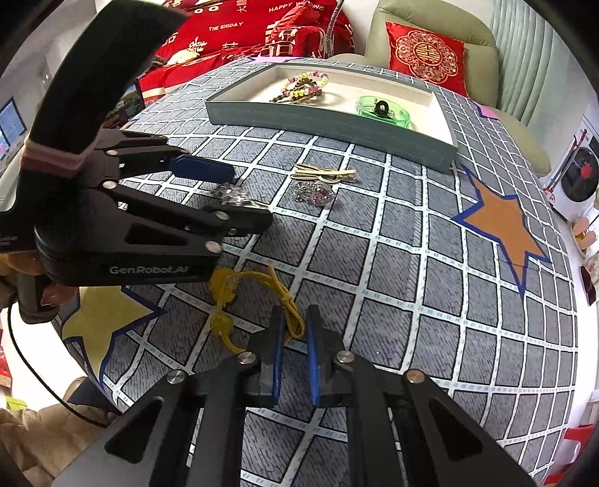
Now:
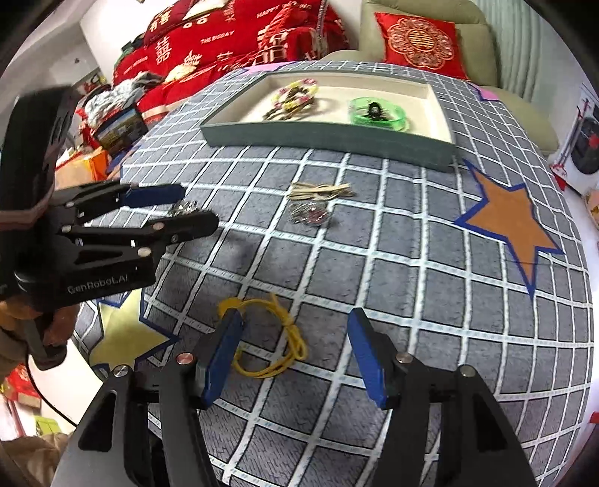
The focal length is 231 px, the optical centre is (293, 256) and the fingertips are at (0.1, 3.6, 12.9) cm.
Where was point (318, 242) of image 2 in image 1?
[321, 221]
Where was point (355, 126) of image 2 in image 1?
[364, 118]
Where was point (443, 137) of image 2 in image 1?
[444, 141]
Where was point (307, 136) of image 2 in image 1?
[314, 122]
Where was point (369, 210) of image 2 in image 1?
[372, 197]
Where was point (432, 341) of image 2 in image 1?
[433, 327]
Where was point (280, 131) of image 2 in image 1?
[287, 115]
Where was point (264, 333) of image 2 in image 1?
[260, 309]
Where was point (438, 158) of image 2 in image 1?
[440, 158]
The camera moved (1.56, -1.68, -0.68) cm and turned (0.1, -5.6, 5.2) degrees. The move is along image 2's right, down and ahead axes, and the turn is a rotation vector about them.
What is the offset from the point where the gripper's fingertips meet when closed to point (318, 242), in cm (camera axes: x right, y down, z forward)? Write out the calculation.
In image 1: (321, 221)
Lens distortion: small
With the camera's turn undone = (321, 221) rotated by (-0.1, 5.6, -5.2) degrees = (341, 217)
Disparity in y = 217 - 242 = -25 px
Pixels from centre = 217 - 256 = -39 px
Depth = (focal length × move down - pixels from centre × move ahead) / disparity = (231 × (-1.68) - (-39) × (-0.68)) / (-25) = (-388.08 - 26.52) / (-25) = -414.6 / (-25) = 16.6 cm
Right of the camera = (x - centre x) × depth / focal length = (318 - 293) × 16.6 / 231 = 1.8 cm
Down from the camera = (y - centre y) × depth / focal length = (242 - 256) × 16.6 / 231 = -1.0 cm
Offset = (right, down, depth) - fingertips = (1.8, -1.0, 16.6) - (0.1, 3.6, 12.9) = (1.7, -4.6, 3.7) cm
Would closing now pinch that exact spot? no
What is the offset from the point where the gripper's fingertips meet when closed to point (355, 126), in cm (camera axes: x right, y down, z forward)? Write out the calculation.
In image 1: (364, 118)
Lens distortion: too large to triangulate
Depth ≈ 18.1 cm
Right of the camera ≈ 5.7 cm
Down from the camera ≈ -11.8 cm
Offset = (right, down, depth) - fingertips = (5.7, -11.8, 18.1) - (0.1, 3.6, 12.9) = (5.6, -15.4, 5.2) cm
Would closing now pinch that exact spot? no
